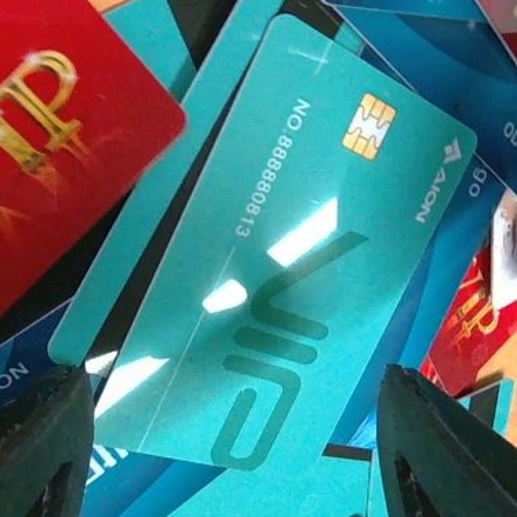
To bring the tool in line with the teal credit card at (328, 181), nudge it right.
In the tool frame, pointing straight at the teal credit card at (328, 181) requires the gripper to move up.
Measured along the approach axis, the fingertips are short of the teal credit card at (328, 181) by 1.0 inches.
